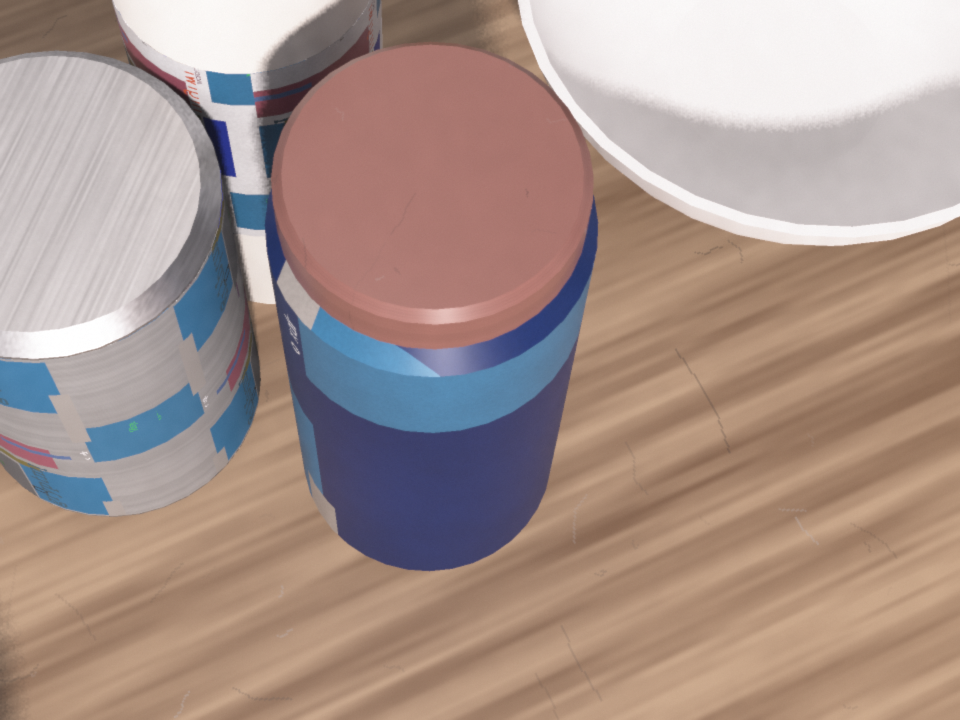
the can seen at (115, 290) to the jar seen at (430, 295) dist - 3.1 in
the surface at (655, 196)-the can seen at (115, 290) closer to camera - The can seen at (115, 290)
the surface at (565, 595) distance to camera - 17.6 in
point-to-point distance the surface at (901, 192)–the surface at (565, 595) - 5.8 in
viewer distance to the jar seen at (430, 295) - 12.2 in
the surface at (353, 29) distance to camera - 14.9 in
